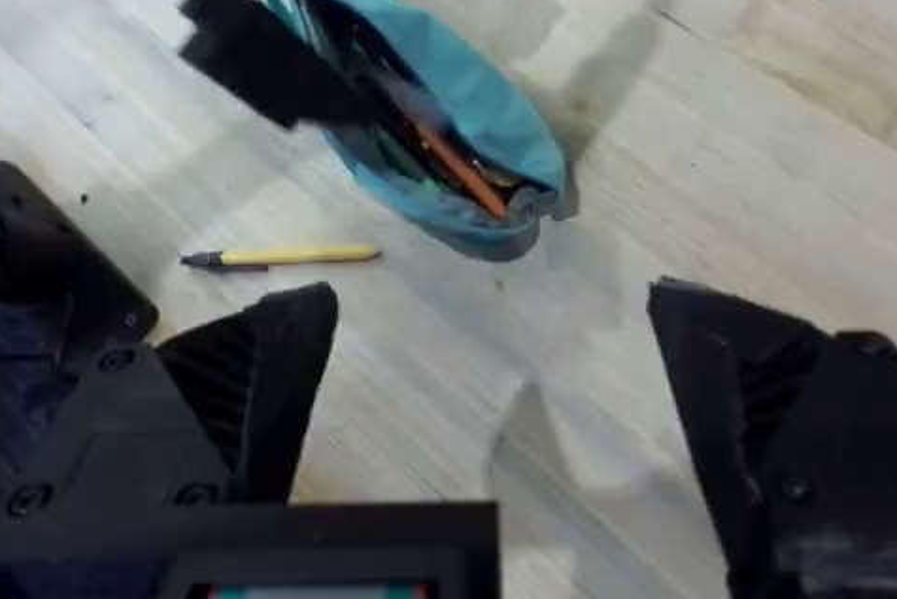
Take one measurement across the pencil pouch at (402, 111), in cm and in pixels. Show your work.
Actual size ≈ 10.0 cm
Opposite edges: (350, 169), (465, 43)
Apparent size = √((465 − 350)² + (169 − 43)²) = 171 px
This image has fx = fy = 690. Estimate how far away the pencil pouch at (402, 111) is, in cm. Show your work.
Distance from the camera = focal length × actual size ÷ apparent size = 690 × 10.0 ÷ 171 = 40.4 cm
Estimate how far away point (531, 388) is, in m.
0.428
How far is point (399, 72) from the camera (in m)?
0.450
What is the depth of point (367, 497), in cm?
43.5
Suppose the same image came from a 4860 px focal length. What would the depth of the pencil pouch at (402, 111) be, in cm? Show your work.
Distance from the camera = focal length × actual size ÷ apparent size = 4860 × 10.0 ÷ 171 = 284.2 cm
